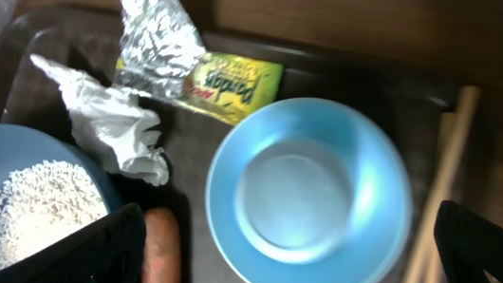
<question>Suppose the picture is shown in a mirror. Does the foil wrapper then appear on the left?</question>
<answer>No</answer>
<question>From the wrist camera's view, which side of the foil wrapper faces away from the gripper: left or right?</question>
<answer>Left</answer>
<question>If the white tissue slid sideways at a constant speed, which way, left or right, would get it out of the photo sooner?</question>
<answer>Left</answer>
